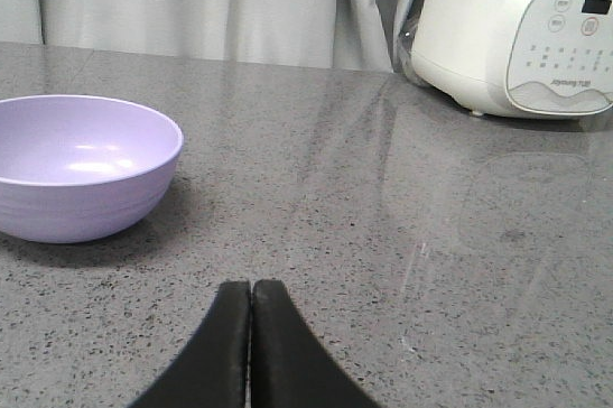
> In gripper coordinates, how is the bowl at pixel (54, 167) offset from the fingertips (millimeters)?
130 mm to the left, 53 mm down and 250 mm forward.
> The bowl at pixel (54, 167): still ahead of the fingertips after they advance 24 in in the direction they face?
No.
